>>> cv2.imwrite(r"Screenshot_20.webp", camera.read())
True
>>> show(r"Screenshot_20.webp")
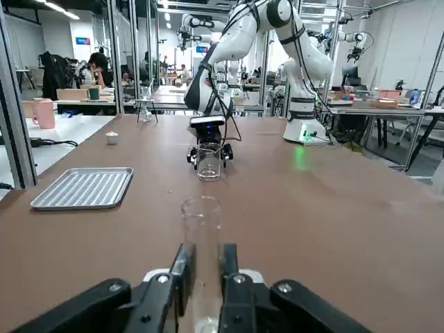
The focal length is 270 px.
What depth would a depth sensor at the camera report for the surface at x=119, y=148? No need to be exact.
108 centimeters
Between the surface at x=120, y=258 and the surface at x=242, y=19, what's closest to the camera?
the surface at x=120, y=258
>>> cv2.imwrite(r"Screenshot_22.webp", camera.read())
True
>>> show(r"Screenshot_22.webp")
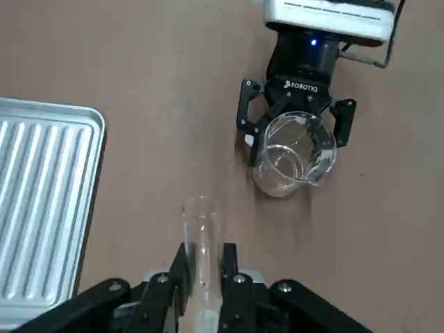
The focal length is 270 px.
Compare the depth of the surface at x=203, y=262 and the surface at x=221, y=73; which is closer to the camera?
the surface at x=203, y=262
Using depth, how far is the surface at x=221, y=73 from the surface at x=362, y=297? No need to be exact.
36 centimeters
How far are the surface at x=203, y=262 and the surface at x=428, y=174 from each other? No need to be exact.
42 centimeters
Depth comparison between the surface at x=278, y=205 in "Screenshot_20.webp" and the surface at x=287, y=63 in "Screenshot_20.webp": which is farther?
the surface at x=287, y=63 in "Screenshot_20.webp"
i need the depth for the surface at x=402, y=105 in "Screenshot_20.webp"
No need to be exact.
322 centimeters
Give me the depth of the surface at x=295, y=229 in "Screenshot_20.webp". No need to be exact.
58 centimeters
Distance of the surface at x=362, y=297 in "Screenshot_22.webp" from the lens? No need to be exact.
34 centimeters
